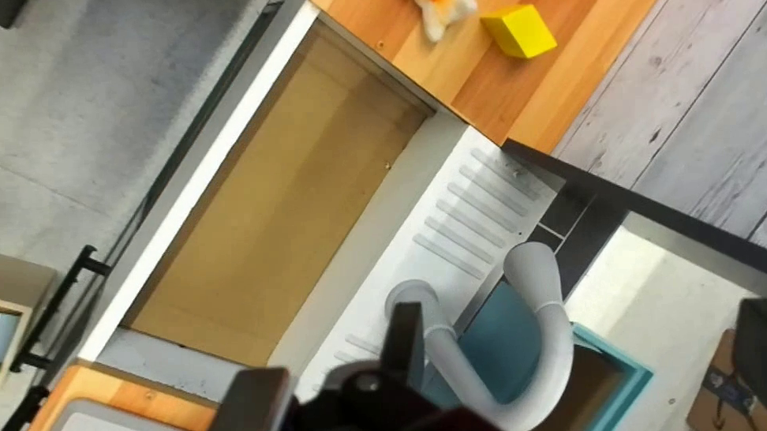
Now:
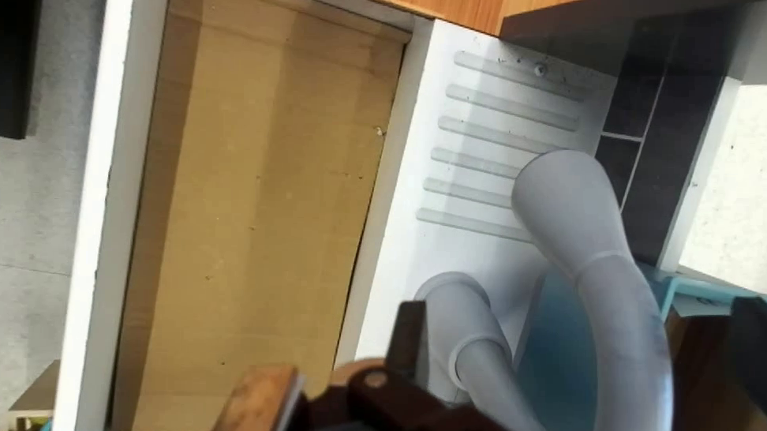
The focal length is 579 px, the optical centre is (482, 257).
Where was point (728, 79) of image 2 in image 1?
[621, 226]
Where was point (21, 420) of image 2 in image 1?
out of view
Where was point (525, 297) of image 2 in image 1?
[461, 308]
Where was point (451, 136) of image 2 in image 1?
[452, 196]
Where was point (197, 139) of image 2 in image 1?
[269, 132]
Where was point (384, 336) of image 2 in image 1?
[363, 309]
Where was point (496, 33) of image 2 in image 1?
[500, 145]
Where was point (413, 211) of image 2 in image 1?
[412, 235]
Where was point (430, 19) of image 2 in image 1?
[466, 123]
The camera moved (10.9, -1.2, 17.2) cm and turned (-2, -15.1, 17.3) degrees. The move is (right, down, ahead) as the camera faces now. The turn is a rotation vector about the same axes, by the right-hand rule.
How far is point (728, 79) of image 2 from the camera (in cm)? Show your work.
Same point in image 1: (621, 226)
Lens distortion: small
With the camera's turn undone = (621, 226) rotated by (2, 15.1, -17.3) degrees = (775, 133)
Parallax in y = 133 - 79 = 54 px
Pixels from centre = 133 - 257 = -124 px
Depth = (focal length * move down - pixels from centre * move ahead) / parallax = (579 * (-1.2) - (-124) * 17.2) / 54 = (-694.8 - (-2132.8)) / 54 = 1438 / 54 = 26.6 cm
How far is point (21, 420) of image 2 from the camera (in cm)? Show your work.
Same point in image 1: out of view, so can't triangulate
Estimated depth ~ 72.8 cm
